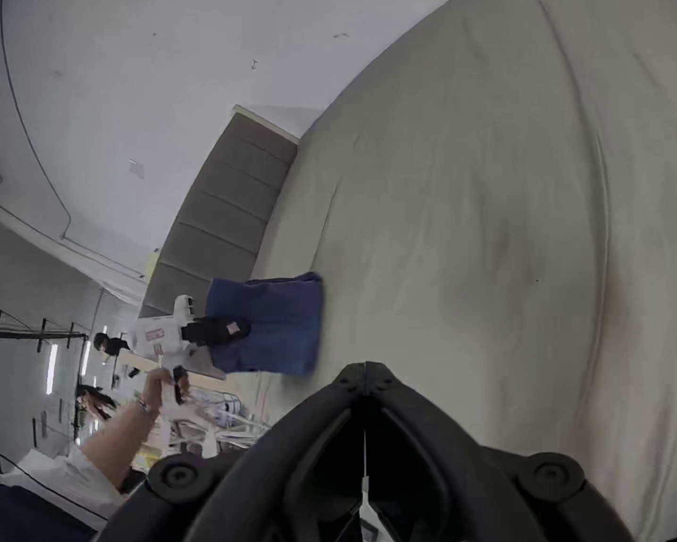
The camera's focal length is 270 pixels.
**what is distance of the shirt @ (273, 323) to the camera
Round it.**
0.49 m

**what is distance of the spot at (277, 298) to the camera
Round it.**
0.49 m

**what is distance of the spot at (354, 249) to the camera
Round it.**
0.44 m

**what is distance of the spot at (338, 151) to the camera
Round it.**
0.69 m

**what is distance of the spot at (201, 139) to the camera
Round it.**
1.36 m

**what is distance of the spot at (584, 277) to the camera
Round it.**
0.15 m

